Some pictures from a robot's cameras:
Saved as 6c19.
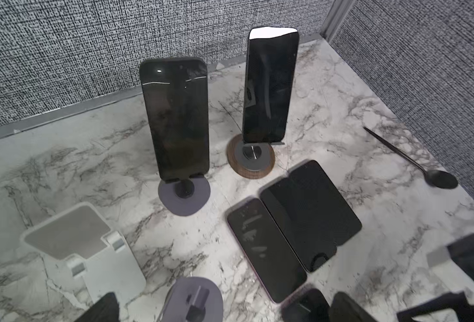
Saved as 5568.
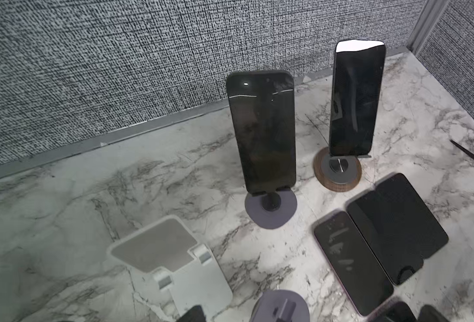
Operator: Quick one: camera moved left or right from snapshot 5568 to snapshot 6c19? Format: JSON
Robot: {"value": "right"}
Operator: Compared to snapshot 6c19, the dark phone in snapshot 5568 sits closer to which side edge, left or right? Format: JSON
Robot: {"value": "right"}
